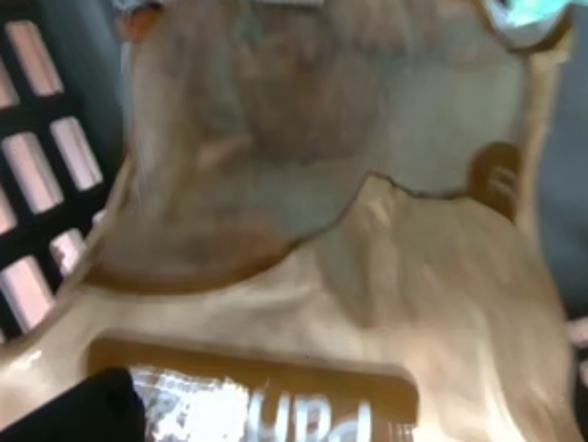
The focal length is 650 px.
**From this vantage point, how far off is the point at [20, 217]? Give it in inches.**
8.3

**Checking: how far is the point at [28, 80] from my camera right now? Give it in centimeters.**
22.8

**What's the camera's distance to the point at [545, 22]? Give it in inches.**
7.9

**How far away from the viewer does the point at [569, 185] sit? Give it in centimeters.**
22.5

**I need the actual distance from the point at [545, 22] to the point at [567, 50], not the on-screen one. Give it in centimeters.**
1.5

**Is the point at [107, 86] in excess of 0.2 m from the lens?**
Yes

